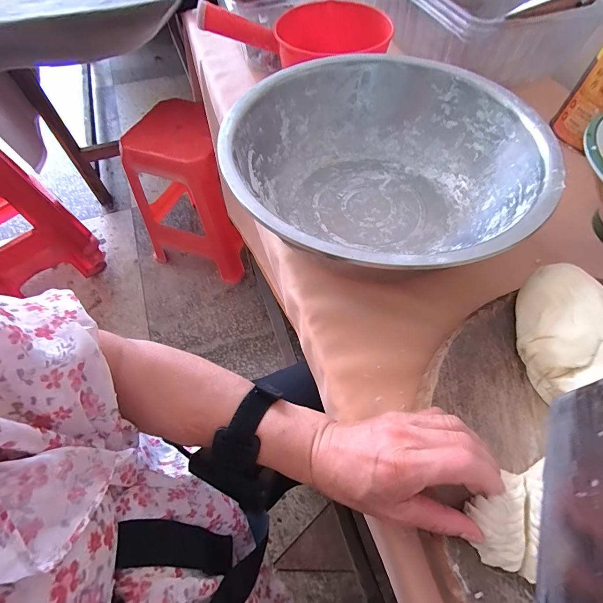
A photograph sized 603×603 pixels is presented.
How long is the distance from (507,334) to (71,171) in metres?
1.844

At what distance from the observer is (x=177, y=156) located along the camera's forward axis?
3.039 feet

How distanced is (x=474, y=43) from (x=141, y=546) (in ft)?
2.460

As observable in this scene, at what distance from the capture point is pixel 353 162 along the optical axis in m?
0.482

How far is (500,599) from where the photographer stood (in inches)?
8.05

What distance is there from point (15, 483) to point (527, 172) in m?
0.481

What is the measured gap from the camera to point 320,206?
0.439 m

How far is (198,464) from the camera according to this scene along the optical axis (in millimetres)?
286

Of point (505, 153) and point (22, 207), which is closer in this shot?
point (505, 153)

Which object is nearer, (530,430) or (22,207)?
(530,430)

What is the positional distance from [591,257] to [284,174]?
394mm

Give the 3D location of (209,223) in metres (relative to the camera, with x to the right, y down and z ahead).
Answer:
(-0.305, -0.258, 1.084)

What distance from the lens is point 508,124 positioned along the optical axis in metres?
0.381

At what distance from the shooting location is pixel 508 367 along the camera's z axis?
0.281 metres

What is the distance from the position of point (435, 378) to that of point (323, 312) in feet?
0.422

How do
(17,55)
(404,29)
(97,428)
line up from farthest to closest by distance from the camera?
(17,55)
(404,29)
(97,428)

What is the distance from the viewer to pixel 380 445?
8.33 inches

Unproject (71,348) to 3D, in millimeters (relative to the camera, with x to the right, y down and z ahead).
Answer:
(-143, 29, 202)

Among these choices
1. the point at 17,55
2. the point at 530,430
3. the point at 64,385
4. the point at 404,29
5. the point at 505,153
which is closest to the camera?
the point at 64,385

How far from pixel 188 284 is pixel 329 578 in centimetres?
98.1

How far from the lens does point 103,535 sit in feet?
0.615

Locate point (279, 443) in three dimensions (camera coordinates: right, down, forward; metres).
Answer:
(-0.016, 0.106, 0.245)

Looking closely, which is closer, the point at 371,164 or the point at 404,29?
the point at 371,164
